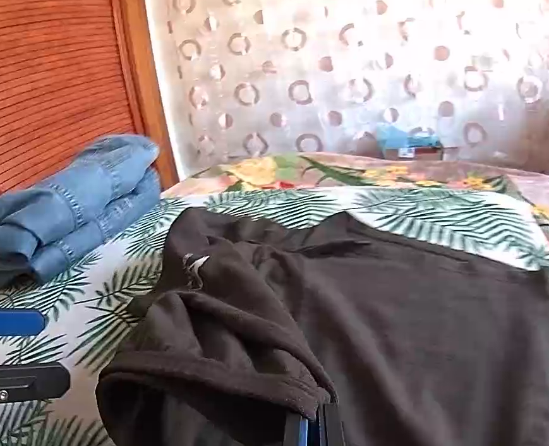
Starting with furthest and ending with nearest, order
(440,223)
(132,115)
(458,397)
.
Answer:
(132,115) → (440,223) → (458,397)

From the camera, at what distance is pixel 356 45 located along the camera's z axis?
76.19 inches

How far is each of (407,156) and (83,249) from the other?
1697 mm

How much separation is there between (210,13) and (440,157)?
4.956 ft

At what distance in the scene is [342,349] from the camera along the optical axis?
0.206 metres

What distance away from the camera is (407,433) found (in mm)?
148

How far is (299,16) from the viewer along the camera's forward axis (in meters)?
1.955

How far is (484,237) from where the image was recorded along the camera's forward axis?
33.0 centimetres

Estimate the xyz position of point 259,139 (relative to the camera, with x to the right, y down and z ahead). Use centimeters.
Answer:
(-9.0, -50.0, 231.9)

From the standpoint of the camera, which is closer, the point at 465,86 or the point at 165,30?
the point at 465,86

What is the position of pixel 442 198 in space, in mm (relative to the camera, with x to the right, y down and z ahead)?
(190, -35, 429)

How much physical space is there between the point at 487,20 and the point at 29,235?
2.107 m

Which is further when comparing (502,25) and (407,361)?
(502,25)

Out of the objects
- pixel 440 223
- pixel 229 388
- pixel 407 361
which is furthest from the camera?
pixel 440 223

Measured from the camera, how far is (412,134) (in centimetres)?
198.8

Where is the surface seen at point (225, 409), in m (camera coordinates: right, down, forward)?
(-0.019, 0.066, 0.131)

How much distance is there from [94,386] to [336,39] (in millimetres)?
2091

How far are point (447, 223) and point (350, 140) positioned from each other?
1.868 m

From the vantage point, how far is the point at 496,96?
5.770ft

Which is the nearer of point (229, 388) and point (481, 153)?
point (229, 388)

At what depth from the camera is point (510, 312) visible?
216 mm

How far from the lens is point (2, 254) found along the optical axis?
1.212 ft

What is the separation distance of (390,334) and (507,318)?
8.0 cm
